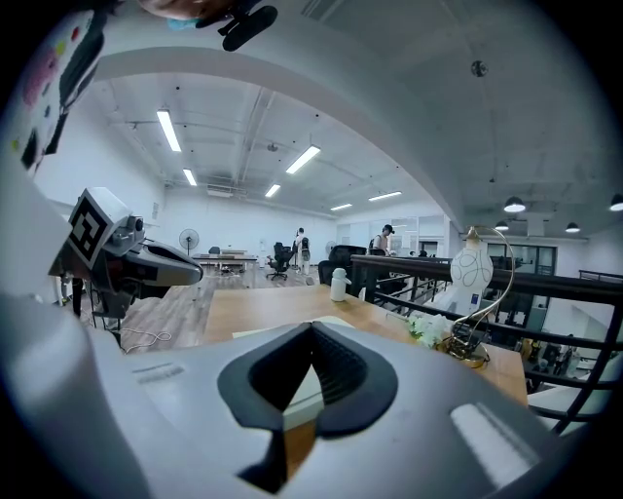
quick q: the spot at pixel column 205, row 248 farther from cam than the spot at pixel column 420, row 326?
1. No
2. Yes
2
At what distance from the camera does the spot at pixel column 303, row 121 appear?
1. 1.34 m
2. 2.50 m
2
Checking: how far is the spot at pixel column 249, row 217 from the spot at pixel column 420, row 326?
1. 3.20 m
2. 6.10 m
2
Depth reading at the spot at pixel column 347, row 194?
1. 12.01 m
2. 3.04 m
3. 6.04 m
4. 23.85 m
3
How far from the spot at pixel column 205, row 248 is the spot at pixel column 303, row 121?
1. 9.29 m
2. 5.19 m
2
Who is nearer to the camera, the spot at pixel column 184, row 235 or the spot at pixel column 322, row 269?
1. the spot at pixel column 322, row 269
2. the spot at pixel column 184, row 235
1
